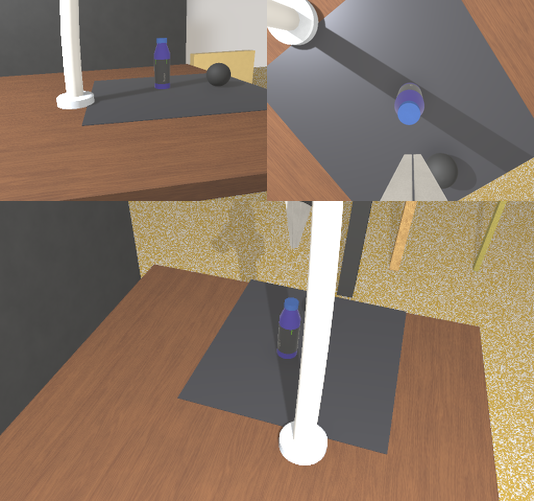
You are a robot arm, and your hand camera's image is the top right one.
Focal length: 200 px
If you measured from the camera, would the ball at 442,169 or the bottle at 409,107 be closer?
The bottle, by the look of it.
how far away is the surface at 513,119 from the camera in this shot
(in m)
It's roughly 0.402 meters from the lens.
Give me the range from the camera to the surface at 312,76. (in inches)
That's 16.0 inches.
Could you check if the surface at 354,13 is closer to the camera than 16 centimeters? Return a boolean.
False
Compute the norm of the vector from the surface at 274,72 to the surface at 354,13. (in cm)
~20.0 centimeters
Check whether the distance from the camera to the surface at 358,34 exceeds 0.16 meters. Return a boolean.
True
